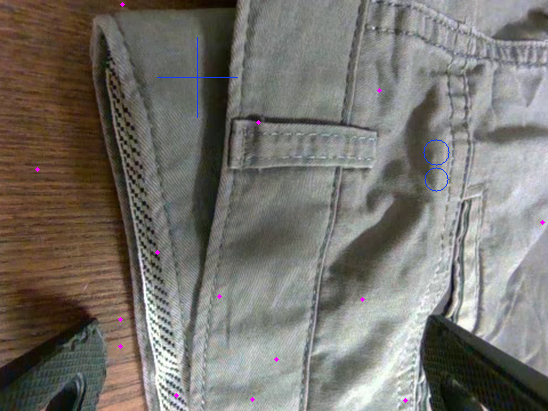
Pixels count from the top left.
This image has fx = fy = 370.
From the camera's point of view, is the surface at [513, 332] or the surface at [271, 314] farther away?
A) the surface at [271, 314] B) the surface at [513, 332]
B

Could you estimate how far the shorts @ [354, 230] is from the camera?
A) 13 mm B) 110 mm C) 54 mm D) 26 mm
B

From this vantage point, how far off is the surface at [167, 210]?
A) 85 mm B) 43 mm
A

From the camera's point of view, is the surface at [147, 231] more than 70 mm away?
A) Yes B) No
A

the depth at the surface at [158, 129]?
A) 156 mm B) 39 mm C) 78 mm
C

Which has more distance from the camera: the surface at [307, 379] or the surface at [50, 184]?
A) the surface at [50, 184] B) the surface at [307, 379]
B

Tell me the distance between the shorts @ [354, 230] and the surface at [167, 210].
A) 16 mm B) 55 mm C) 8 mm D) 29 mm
B

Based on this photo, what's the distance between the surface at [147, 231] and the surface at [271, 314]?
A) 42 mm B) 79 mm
A

